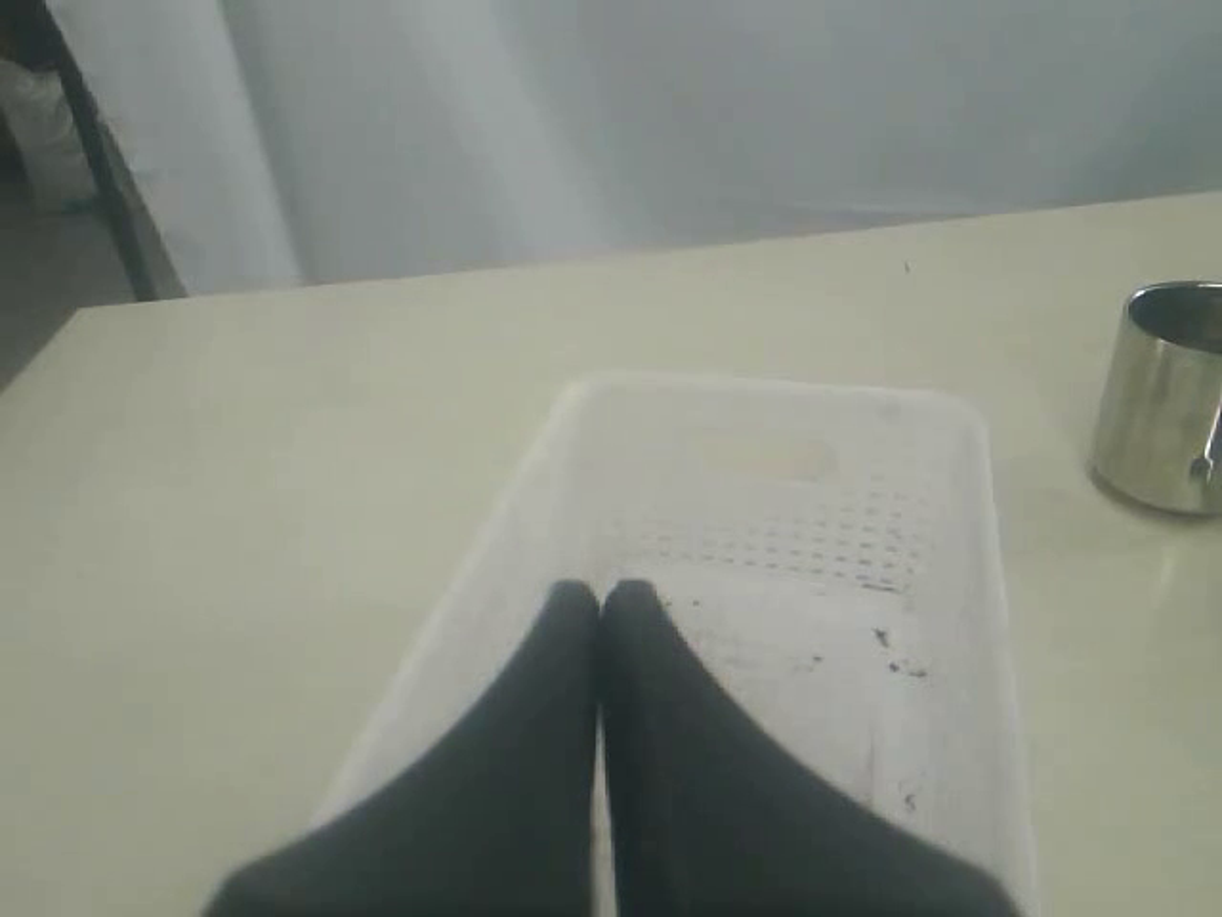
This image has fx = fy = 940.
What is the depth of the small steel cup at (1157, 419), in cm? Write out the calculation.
Actual size ≈ 9.4 cm
Endpoints: (1157, 285), (1157, 507)
Apparent size = 507 - 285 = 222 px
Depth = focal length · actual size / apparent size = 940 · 9.4 / 222 = 39.8 cm
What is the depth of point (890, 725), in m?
0.324
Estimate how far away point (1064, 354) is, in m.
0.530
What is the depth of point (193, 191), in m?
0.789
